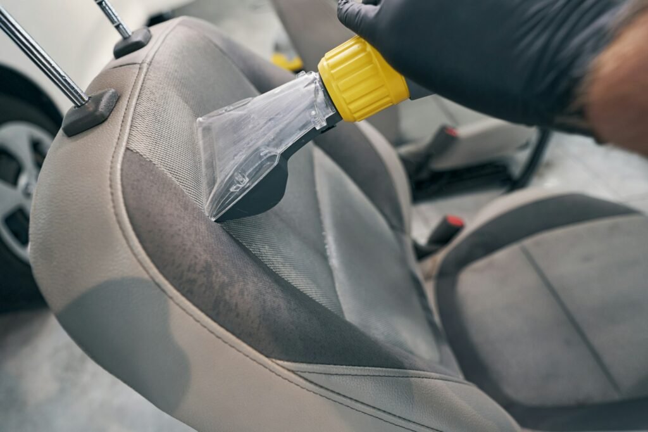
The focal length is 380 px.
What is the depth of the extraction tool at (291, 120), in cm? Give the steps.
Edges: (204, 212), (432, 93)
Actual size across the line of sight ≈ 27.8 cm
Size in pixels = √((432 − 204)² + (212 − 93)²) = 257 px
Distance = focal length × actual size ÷ size in pixels = 380 × 27.8 ÷ 257 = 41.1 cm
